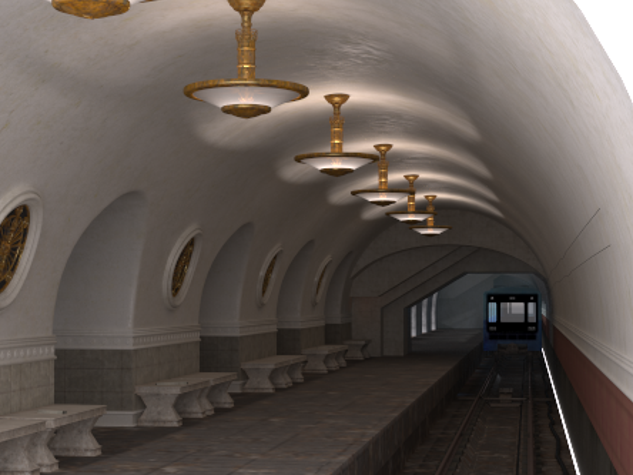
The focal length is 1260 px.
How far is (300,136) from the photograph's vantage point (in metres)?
17.4

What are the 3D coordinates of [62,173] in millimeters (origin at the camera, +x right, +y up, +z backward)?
(-2457, 619, -12184)

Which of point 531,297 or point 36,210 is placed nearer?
point 36,210

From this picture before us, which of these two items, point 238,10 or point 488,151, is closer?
point 238,10

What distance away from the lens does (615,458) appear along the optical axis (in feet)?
32.2

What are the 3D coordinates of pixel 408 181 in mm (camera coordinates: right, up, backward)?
(1865, 1125, -25752)

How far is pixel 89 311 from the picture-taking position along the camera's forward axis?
1604cm

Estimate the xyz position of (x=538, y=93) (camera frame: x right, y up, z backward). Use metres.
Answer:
(1.42, 0.92, -8.15)

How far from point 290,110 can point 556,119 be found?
764cm

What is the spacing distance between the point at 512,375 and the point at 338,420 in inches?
1178

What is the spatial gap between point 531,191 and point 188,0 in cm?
712

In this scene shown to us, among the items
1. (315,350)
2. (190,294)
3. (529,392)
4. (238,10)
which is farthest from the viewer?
(529,392)

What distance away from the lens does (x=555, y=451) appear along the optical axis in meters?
21.9

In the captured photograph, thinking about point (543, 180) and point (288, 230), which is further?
point (288, 230)

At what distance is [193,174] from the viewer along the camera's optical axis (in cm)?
1588

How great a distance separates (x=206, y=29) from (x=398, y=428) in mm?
8286

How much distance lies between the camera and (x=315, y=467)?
12.1 m

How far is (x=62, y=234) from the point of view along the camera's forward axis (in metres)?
13.0

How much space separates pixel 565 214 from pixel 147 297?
615cm

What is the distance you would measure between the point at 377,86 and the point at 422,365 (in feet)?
57.3

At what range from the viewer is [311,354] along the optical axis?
1092 inches

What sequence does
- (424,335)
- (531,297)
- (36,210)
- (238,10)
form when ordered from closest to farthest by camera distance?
1. (238,10)
2. (36,210)
3. (531,297)
4. (424,335)

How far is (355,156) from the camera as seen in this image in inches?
571
